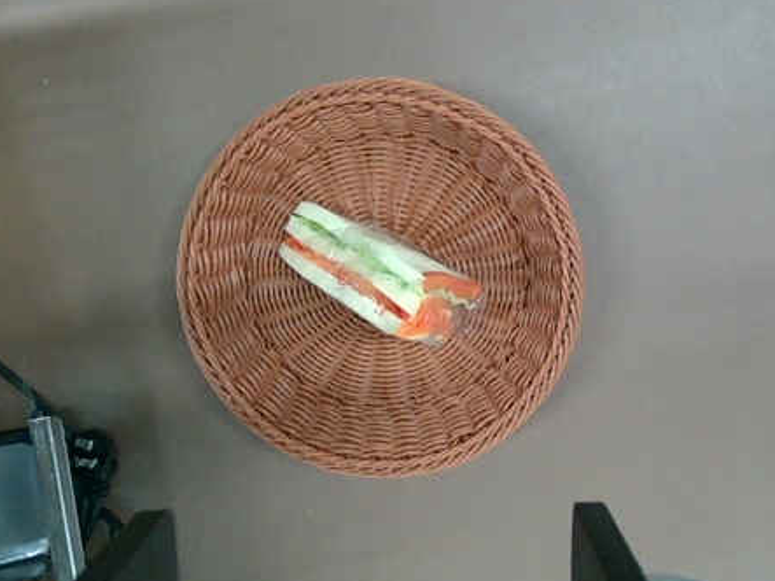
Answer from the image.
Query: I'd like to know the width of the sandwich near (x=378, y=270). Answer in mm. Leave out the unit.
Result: 56
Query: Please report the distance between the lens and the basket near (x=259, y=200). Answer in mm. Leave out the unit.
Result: 515
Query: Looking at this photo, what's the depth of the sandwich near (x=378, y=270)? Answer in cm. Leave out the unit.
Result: 43.6
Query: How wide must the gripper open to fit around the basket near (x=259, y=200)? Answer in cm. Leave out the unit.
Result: 29.2
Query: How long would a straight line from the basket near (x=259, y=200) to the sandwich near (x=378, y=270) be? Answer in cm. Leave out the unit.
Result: 14.0
